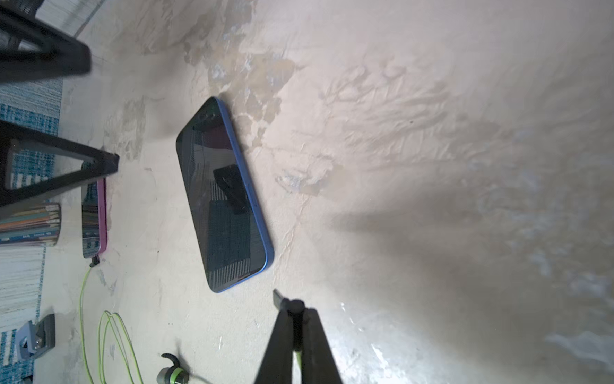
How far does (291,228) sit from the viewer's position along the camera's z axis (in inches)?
6.45

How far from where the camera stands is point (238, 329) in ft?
0.594

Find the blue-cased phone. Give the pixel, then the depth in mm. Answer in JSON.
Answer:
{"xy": [227, 199], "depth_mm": 192}

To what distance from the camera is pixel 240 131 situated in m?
0.198

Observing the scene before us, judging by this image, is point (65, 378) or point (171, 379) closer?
point (171, 379)

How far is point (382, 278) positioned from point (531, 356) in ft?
0.203

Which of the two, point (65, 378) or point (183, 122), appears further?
point (65, 378)

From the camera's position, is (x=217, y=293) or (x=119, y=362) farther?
(x=119, y=362)

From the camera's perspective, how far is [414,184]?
0.416 feet

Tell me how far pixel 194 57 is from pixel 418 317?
0.290 metres

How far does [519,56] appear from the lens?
11.0cm

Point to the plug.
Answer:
(277, 296)

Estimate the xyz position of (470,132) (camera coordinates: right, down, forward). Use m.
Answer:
(0.079, -0.027, 0.116)

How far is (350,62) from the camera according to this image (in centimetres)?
15.1

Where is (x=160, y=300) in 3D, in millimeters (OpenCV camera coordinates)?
(-156, 107, 241)

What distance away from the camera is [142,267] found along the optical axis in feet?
0.870

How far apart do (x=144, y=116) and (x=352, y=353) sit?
336 millimetres

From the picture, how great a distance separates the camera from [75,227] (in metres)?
0.404

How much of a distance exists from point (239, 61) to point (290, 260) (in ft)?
0.548
